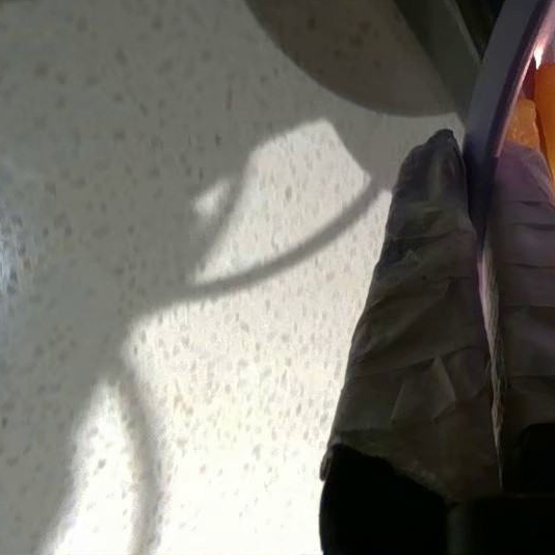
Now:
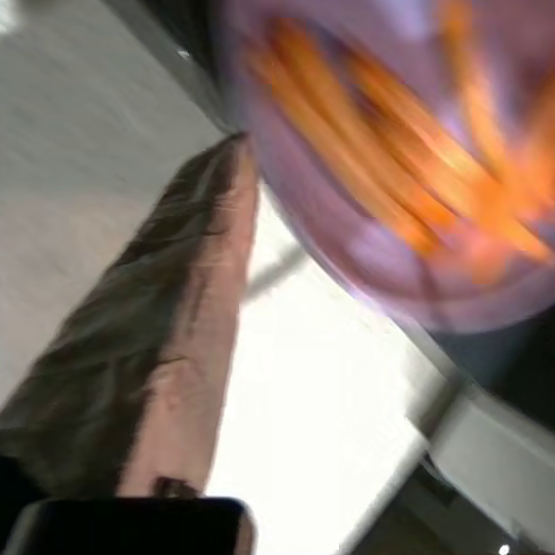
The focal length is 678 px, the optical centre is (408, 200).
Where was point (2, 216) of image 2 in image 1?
[173, 92]
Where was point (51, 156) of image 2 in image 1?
[223, 30]
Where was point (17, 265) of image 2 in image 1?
[184, 145]
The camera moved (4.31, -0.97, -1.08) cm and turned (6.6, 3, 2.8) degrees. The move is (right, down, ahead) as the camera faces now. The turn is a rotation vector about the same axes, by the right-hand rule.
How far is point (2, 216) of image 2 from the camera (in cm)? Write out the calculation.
Match in image 1: (173, 92)
Lens distortion: small
Without the rotation = (173, 92) rotated by (-6.6, -3, -2.8) degrees = (132, 182)
Disparity in x = 132 − 2 = 130 px
Pixels from centre = 132 − 408 = -276 px
Depth = (focal length × move right − pixels from centre × move ahead) / disparity = (678 × 4.31 − (-276) × (-1.08)) / 130 = (2922.18 − 298.08) / 130 = 2624.1 / 130 = 20.2 cm
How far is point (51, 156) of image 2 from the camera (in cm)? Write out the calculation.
Match in image 1: (223, 30)
Lens distortion: small
Without the rotation = (223, 30) rotated by (-6.6, -3, -2.8) degrees = (182, 119)
Disparity in x = 182 − 51 = 131 px
Pixels from centre = 182 − 408 = -226 px
Depth = (focal length × move right − pixels from centre × move ahead) / disparity = (678 × 4.31 − (-226) × (-1.08)) / 131 = (2922.18 − 244.08) / 131 = 2678.1 / 131 = 20.4 cm
